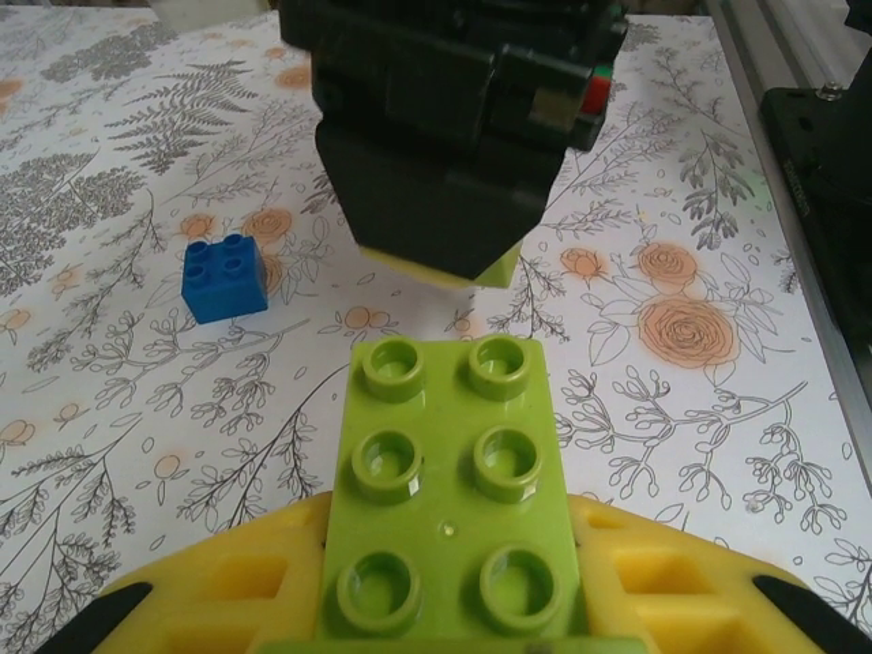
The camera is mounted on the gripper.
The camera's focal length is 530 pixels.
Input: If a cursor that belongs on the green toy block at [436, 409] sat on the blue brick at [225, 277] instead, which way would it be off, left or right?
1. right
2. left
Output: 2.
Input: Suppose both were swapped for identical balls at the same spots. Which ball would appear tinier, the green toy block at [436, 409] or the blue brick at [225, 277]?
1. the blue brick
2. the green toy block
Output: 1.
Input: If the image were rotated 180 degrees in its own plane, which side of the blue brick at [225, 277] would the green toy block at [436, 409] be on, left or right?
1. left
2. right
Output: 1.
Input: Suppose one were moved onto the camera's line of sight to the other, both keeping their distances. Which of the blue brick at [225, 277] or the green toy block at [436, 409] would be blocked?
1. the blue brick
2. the green toy block
Output: 1.
